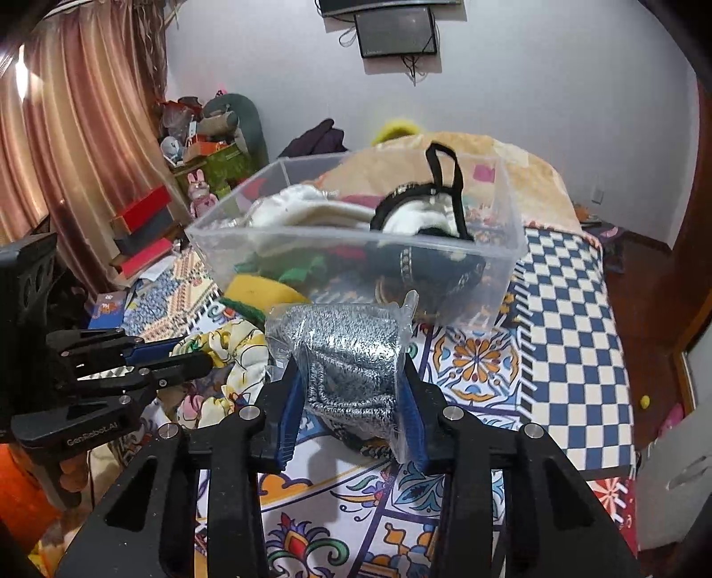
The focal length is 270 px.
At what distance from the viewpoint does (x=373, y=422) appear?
9.6cm

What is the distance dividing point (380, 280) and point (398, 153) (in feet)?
0.523

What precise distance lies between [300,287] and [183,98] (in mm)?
2089

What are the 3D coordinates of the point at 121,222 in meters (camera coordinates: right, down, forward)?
(-0.920, -0.292, 0.804)

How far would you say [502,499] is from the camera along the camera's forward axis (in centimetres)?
9.6

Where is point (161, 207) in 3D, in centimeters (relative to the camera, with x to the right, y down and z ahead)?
(-82.6, -38.7, 97.3)

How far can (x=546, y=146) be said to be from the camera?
3.502ft

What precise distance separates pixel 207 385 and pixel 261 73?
188.9cm

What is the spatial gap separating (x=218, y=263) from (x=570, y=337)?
0.982ft

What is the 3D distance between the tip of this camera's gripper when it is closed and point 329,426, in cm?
4.7

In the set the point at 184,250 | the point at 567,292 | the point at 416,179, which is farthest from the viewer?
the point at 184,250

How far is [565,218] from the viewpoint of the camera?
49.0cm

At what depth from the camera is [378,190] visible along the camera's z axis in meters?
0.288

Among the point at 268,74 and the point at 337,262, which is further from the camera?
the point at 268,74

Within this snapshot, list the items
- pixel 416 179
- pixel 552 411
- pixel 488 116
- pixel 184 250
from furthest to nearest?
pixel 488 116, pixel 184 250, pixel 416 179, pixel 552 411

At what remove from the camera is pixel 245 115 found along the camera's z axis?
4.579ft

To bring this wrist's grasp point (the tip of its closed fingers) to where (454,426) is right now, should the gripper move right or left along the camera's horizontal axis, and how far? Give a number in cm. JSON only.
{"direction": "right", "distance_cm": 2.9}

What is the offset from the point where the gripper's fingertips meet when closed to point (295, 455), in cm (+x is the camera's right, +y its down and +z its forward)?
(-3.2, 5.7, 1.0)

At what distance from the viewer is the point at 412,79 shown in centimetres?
110.4

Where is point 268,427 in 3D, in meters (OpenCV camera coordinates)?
(-0.023, 0.038, 0.071)

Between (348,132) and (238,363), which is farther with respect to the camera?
(348,132)

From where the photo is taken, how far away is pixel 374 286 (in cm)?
18.0

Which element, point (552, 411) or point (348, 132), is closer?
point (552, 411)

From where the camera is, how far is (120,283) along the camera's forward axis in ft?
2.407

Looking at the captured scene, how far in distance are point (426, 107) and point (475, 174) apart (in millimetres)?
1355

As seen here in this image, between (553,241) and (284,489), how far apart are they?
31.5 cm

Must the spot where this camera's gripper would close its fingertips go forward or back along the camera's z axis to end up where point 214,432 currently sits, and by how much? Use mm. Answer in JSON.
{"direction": "back", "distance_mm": 61}
